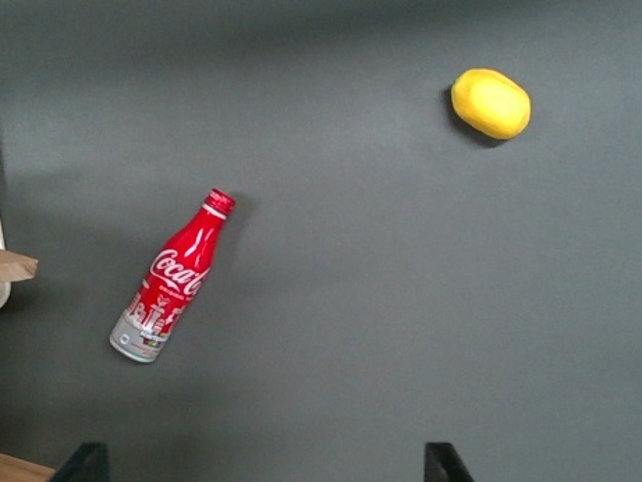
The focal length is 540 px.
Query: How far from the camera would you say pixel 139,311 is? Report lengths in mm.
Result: About 526 mm from the camera.
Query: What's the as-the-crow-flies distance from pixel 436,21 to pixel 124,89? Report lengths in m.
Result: That's roughly 0.329 m.
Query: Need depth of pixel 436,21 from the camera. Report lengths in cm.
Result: Close to 56.4 cm.
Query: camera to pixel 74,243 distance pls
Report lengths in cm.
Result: Close to 56.5 cm.
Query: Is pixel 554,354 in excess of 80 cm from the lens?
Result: No
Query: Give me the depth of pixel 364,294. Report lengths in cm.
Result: I'd say 57.9 cm.
